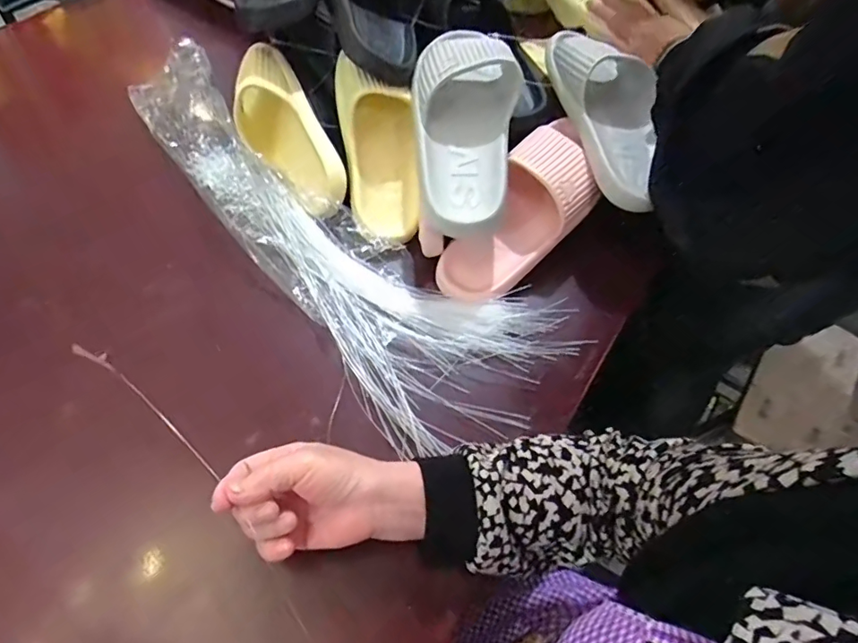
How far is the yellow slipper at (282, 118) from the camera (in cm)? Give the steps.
Edge pixels: (243, 55), (330, 215)
True size parallel to the image plane: about 21.3 cm
Size in pixels = sqrt((330 - 243)^2 + (215 - 55)^2) = 182 px
Focal length: about 500 px
Distance from the camera = focal length * true size / size in pixels = 500 * 21.3 / 182 = 58.5 cm
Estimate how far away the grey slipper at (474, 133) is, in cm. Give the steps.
Edge pixels: (475, 31), (443, 234)
True size parallel to the image plane: about 21.5 cm
Size in pixels = sqrt((475 - 443)^2 + (234 - 31)^2) = 206 px
Distance from the camera = focal length * true size / size in pixels = 500 * 21.5 / 206 = 52.2 cm
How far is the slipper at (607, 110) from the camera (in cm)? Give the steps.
Edge pixels: (567, 30), (649, 211)
True size parallel to the image plane: about 22.3 cm
Size in pixels = sqrt((649 - 567)^2 + (211 - 30)^2) = 199 px
Distance from the camera = focal length * true size / size in pixels = 500 * 22.3 / 199 = 56.0 cm
